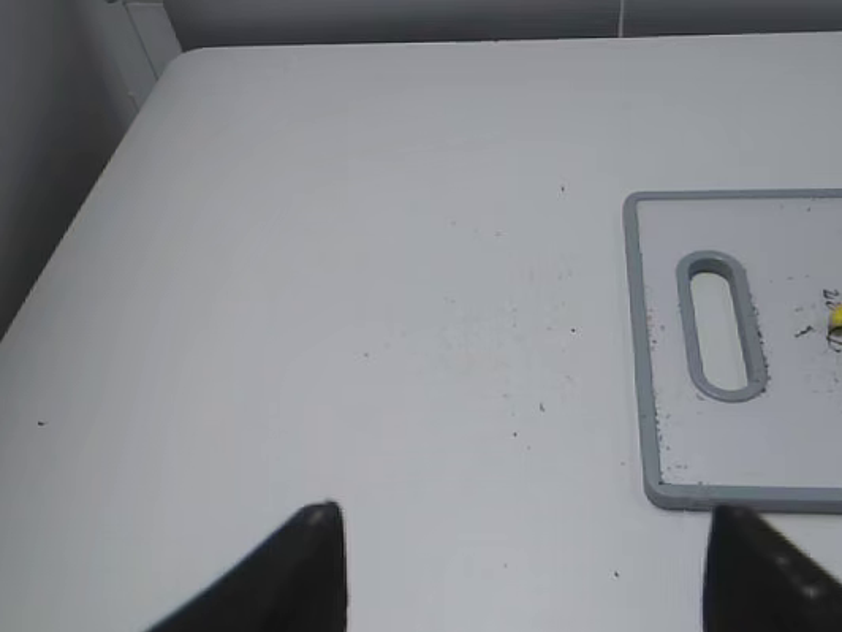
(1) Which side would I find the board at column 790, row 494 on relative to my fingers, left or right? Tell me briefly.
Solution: Going by the photo, right.
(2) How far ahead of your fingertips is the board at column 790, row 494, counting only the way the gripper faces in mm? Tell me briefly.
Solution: Roughly 218 millimetres ahead of the tips.
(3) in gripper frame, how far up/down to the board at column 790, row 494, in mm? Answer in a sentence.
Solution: Move the gripper 115 millimetres down.
